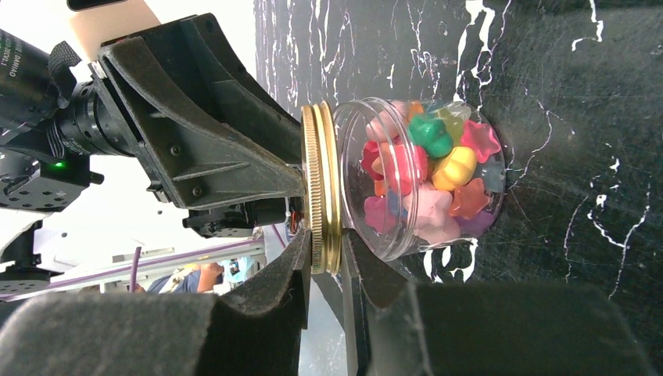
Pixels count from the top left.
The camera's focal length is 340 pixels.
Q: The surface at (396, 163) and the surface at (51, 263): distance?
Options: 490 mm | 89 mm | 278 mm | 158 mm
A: 490 mm
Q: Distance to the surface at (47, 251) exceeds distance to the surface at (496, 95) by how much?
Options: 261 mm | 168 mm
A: 261 mm
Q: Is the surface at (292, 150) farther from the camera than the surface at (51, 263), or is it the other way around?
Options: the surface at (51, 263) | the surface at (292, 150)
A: the surface at (51, 263)
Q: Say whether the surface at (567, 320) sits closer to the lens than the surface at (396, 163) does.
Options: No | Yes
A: Yes
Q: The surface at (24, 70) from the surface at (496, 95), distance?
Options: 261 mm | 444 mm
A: 261 mm
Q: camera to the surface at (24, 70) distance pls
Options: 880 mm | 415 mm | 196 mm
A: 196 mm
